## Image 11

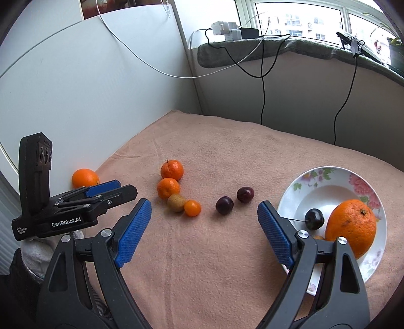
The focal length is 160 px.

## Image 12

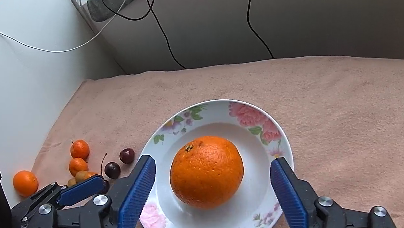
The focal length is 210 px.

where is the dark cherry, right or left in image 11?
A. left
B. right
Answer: B
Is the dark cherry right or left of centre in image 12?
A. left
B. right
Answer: A
